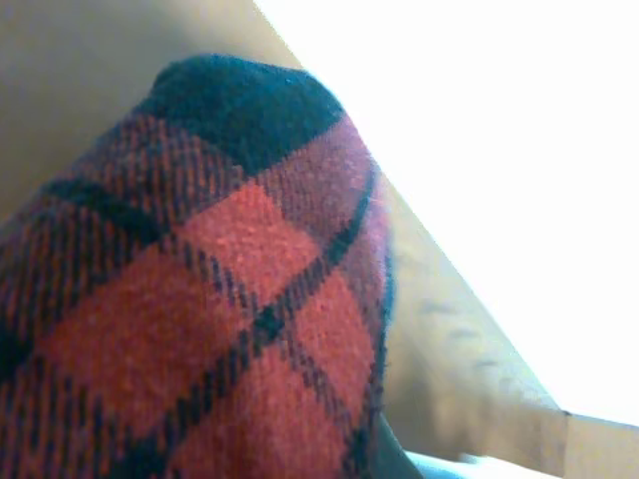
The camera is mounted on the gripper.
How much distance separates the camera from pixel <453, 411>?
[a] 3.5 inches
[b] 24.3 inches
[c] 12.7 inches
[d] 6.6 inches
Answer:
b
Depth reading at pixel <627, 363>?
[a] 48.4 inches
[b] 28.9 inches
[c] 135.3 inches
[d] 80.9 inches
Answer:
b
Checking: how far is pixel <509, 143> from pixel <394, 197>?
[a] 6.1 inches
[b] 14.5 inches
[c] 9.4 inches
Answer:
a
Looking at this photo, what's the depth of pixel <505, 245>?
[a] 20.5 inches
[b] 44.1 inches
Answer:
a
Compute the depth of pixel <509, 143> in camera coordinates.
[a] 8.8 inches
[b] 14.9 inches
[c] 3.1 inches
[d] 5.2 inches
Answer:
b
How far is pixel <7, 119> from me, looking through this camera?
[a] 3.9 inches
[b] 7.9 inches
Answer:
b
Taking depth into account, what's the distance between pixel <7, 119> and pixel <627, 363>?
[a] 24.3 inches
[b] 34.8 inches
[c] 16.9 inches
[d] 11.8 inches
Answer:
b
